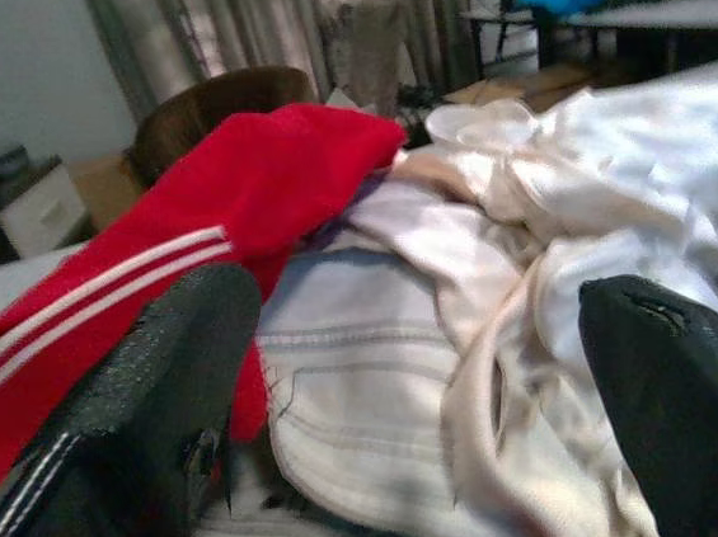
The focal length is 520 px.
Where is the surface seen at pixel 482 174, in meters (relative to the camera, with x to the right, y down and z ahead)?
(0.061, -0.047, 0.253)

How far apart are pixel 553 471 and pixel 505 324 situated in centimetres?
5.0

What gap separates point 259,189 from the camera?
0.205 m

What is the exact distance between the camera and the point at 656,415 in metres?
0.074

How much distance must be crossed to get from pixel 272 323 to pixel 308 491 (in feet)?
0.239

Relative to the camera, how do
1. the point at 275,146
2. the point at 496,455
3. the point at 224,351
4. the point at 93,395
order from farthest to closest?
the point at 275,146
the point at 496,455
the point at 224,351
the point at 93,395

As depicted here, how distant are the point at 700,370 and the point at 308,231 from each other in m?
0.175

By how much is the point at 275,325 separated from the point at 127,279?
0.062 m

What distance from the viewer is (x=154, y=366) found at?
0.065 meters

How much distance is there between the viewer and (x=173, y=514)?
0.069 metres

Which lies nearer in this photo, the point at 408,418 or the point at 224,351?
the point at 224,351

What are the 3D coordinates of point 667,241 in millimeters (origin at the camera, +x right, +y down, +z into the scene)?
(111, -10, 181)

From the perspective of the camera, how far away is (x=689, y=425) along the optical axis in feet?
0.219

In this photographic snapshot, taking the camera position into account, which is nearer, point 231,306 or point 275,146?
point 231,306

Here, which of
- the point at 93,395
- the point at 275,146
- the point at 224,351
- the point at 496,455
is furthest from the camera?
the point at 275,146

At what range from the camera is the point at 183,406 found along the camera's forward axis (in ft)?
0.230

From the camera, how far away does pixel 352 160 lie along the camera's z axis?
0.248 m

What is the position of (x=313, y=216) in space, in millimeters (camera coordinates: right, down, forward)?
(-20, -22, 221)

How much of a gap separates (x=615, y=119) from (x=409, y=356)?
0.158 meters

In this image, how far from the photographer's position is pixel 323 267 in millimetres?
229

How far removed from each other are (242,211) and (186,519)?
0.460ft

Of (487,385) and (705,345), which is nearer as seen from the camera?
(705,345)

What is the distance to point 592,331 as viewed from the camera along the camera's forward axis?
0.094m
